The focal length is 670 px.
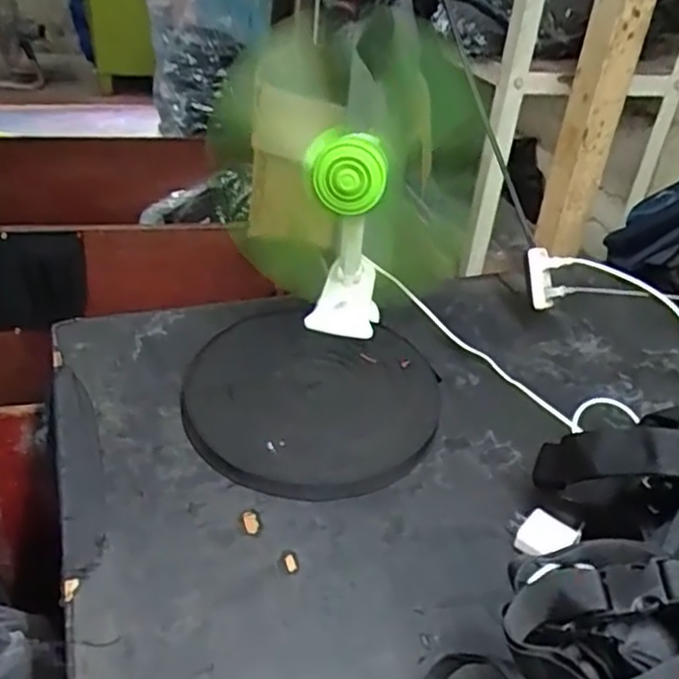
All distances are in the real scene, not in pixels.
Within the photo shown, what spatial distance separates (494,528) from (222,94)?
1881 mm

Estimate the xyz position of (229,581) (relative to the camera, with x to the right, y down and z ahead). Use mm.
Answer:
(-93, 203, 564)

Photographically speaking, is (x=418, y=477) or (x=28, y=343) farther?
(x=28, y=343)

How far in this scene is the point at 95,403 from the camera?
0.728 metres

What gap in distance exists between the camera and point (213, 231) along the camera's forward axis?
143.9 centimetres

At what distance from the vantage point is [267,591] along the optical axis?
560 millimetres

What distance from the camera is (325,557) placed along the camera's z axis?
0.593m

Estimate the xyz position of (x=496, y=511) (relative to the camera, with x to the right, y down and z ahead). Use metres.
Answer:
(0.156, 0.171, 0.666)

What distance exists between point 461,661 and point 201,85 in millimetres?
2058

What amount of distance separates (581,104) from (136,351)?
0.836m

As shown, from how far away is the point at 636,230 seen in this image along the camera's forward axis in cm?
102.3

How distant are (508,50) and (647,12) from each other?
247mm

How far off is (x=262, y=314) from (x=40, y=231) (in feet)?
2.629

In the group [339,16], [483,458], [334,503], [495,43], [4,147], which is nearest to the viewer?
[334,503]

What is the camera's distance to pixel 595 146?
116.4 centimetres

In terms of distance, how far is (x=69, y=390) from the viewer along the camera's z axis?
75.1cm

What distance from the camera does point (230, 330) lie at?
81.3 cm

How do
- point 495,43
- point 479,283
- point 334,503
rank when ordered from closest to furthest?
point 334,503
point 479,283
point 495,43

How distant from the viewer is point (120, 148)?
186.0 cm

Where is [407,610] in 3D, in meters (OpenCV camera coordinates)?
(0.057, 0.227, 0.563)

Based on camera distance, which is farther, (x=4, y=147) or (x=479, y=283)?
(x=4, y=147)

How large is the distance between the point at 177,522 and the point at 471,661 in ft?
0.919

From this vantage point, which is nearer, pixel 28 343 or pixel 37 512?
pixel 37 512
